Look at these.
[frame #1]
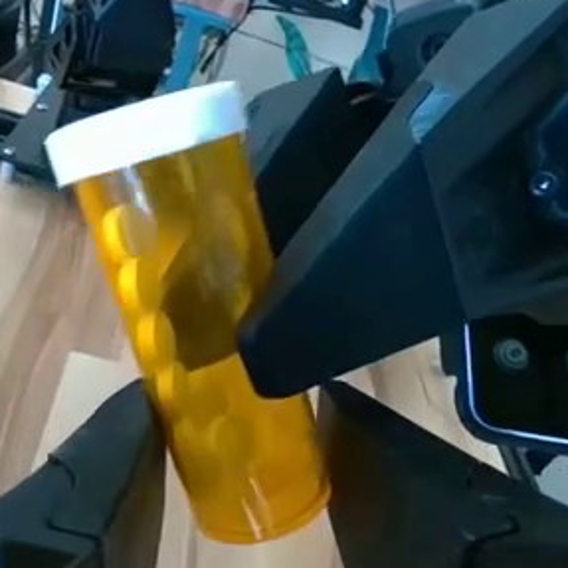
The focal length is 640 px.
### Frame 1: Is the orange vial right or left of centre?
left

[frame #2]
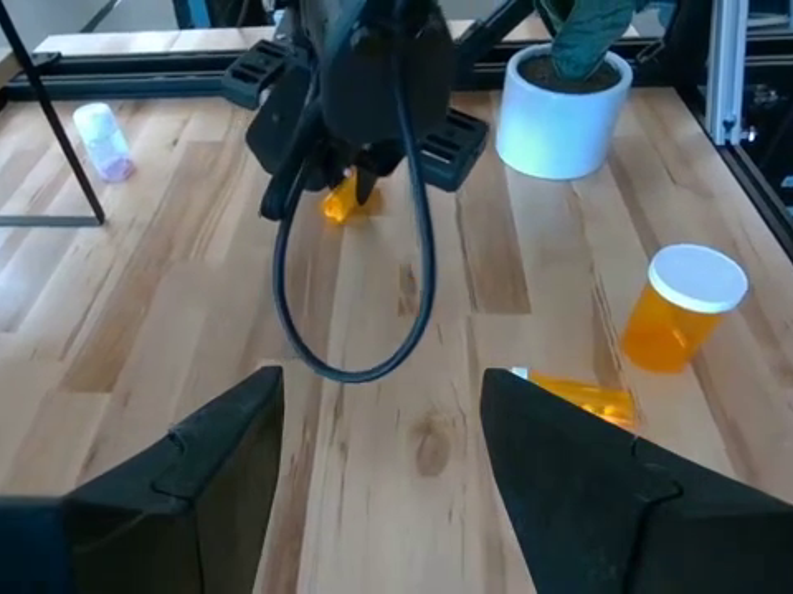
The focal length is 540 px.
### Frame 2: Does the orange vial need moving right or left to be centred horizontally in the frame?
left

